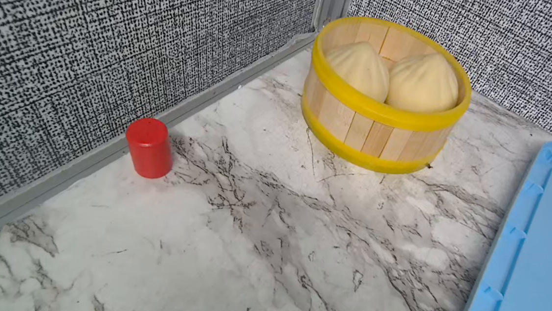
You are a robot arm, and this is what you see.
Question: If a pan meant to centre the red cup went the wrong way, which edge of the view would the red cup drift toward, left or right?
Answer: left

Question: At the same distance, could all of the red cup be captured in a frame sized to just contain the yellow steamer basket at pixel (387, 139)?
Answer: yes

